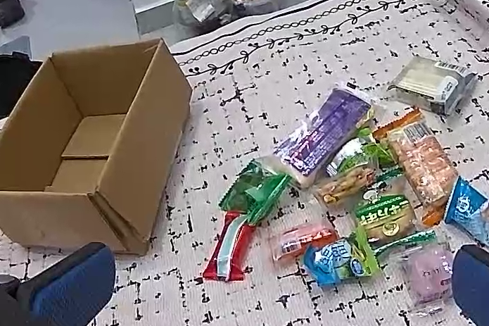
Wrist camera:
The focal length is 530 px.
Operator: If you crop this photo a little at a time from the bottom edge, which of the purple packet located at column 323, row 131 or the green packet located at column 257, row 189 gets cut off first?
Robot: The green packet
Operator: Suppose a fan blew on the purple packet located at column 323, row 131 from the side that faces away from the centre of the picture. Which way would it get pushed, left or right?
Robot: Left
Operator: When resizing the outline of the purple packet located at column 323, row 131 to match the brown cardboard box located at column 77, row 166, would a scale factor above 1 be an error?
Robot: No
